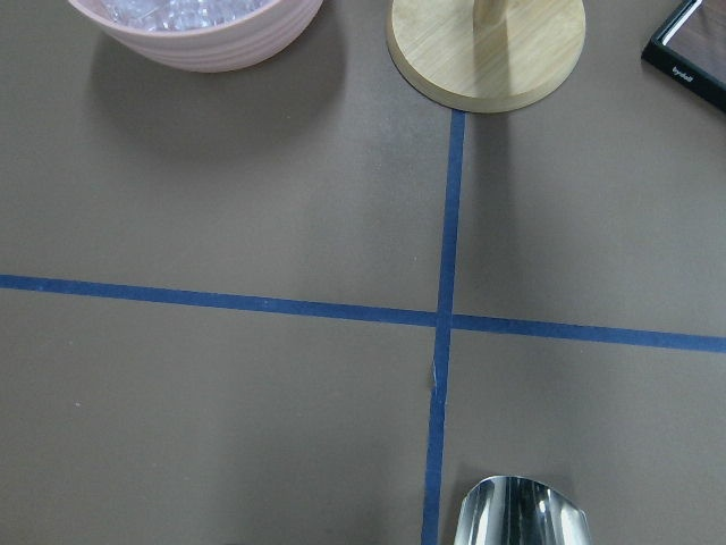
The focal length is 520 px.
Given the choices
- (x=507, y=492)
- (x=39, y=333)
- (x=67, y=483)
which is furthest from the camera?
(x=39, y=333)

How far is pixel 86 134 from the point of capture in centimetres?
40.5

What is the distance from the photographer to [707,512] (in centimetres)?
31.8

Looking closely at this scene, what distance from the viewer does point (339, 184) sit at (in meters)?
0.383

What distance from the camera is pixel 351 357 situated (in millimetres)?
353

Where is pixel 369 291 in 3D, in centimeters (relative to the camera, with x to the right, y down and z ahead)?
(0.3, 1.4, 36.3)

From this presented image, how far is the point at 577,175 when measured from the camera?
1.228ft

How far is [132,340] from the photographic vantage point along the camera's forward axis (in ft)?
1.195

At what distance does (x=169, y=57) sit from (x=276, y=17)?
77 mm

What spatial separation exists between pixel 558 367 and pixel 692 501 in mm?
110

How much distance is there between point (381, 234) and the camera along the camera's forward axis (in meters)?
0.372

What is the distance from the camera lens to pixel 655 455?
0.328 meters

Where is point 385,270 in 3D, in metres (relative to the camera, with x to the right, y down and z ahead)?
(0.014, 0.000, 0.366)

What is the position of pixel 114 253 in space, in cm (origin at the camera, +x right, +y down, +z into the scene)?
(-18.1, -1.2, 38.0)

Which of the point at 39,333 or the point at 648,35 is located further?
the point at 648,35

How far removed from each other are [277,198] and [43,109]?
20.5cm

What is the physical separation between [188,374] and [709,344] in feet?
1.135

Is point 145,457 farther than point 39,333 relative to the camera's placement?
No

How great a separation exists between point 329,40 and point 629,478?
1.231 ft

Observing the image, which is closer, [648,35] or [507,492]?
[507,492]

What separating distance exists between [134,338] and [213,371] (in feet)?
0.203

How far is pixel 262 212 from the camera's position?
1.250 ft

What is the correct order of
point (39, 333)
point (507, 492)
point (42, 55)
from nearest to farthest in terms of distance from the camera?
point (507, 492)
point (39, 333)
point (42, 55)
